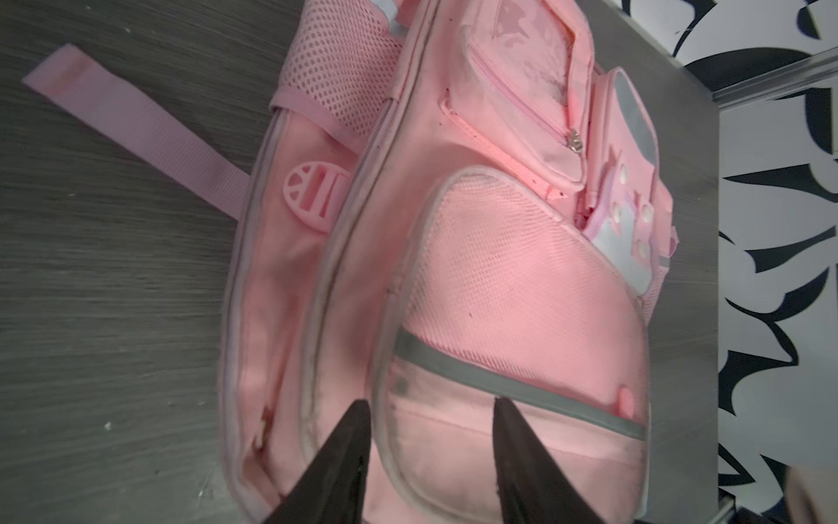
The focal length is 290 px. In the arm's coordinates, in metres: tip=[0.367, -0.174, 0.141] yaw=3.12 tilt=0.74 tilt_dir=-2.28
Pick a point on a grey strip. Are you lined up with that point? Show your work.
Grey strip: at (414, 352)
Where the gripper would land if lowered straight down: (332, 346)
Gap right in the image ≈ 0.006 m
Gap up in the image ≈ 0.017 m (measured in the arm's xy plane; from this camera angle, the point appears below the landing spot)
Image right, in the arm's axes = (cos(yaw), sin(yaw)) = (cos(3.12), sin(3.12)) = (-1.000, 0.022)
Image up, in the arm's axes = (-sin(yaw), cos(yaw)) = (-0.022, -1.000)
Move = gap right × image right + gap up × image up = 0.006 × (-1.000, 0.022) + 0.017 × (-0.022, -1.000) = (-0.006, -0.017) m
New position = tip + move = (0.367, -0.174) + (-0.006, -0.017) = (0.361, -0.191) m
Length of the move = √((-0.006)² + (-0.017)²) = 0.018 m
Lined up (within 0.02 m)? 0.018 < 0.02, so yes
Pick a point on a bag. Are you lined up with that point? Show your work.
Bag: at (452, 204)
Where the gripper would land if lowered straight down: (332, 346)
Gap right in the image ≈ 0.026 m
Gap up in the image ≈ 0.074 m
Image right, in the arm's axes = (cos(yaw), sin(yaw)) = (cos(3.12), sin(3.12)) = (-1.000, 0.022)
Image up, in the arm's axes = (-sin(yaw), cos(yaw)) = (-0.022, -1.000)
Move = gap right × image right + gap up × image up = 0.026 × (-1.000, 0.022) + 0.074 × (-0.022, -1.000) = (-0.028, -0.073) m
New position = tip + move = (0.367, -0.174) + (-0.028, -0.073) = (0.339, -0.247) m
Length of the move = √((-0.028)² + (-0.073)²) = 0.078 m
Lined up (within 0.02 m)? 0.078 ≥ 0.02, so no
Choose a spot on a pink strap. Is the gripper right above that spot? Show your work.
Pink strap: at (94, 95)
Where the gripper would land if lowered straight down: (332, 346)
Gap right in the image ≈ -0.120 m
Gap up in the image ≈ 0.128 m
Image right, in the arm's axes = (cos(yaw), sin(yaw)) = (cos(3.12), sin(3.12)) = (-1.000, 0.022)
Image up, in the arm's axes = (-sin(yaw), cos(yaw)) = (-0.022, -1.000)
Move = gap right × image right + gap up × image up = -0.120 × (-1.000, 0.022) + 0.128 × (-0.022, -1.000) = (0.117, -0.131) m
New position = tip + move = (0.367, -0.174) + (0.117, -0.131) = (0.484, -0.305) m
Length of the move = √(0.117² + (-0.131)²) = 0.176 m
Lined up (within 0.02 m)? 0.176 ≥ 0.02, so no
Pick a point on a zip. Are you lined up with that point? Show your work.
Zip: at (571, 139)
Where the gripper would land if lowered straight down: (332, 346)
Gap right in the image ≈ 0.125 m
Gap up in the image ≈ 0.127 m
Image right, in the arm's axes = (cos(yaw), sin(yaw)) = (cos(3.12), sin(3.12)) = (-1.000, 0.022)
Image up, in the arm's axes = (-sin(yaw), cos(yaw)) = (-0.022, -1.000)
Move = gap right × image right + gap up × image up = 0.125 × (-1.000, 0.022) + 0.127 × (-0.022, -1.000) = (-0.128, -0.124) m
New position = tip + move = (0.367, -0.174) + (-0.128, -0.124) = (0.239, -0.298) m
Length of the move = √((-0.128)² + (-0.124)²) = 0.178 m
Lined up (within 0.02 m)? 0.178 ≥ 0.02, so no
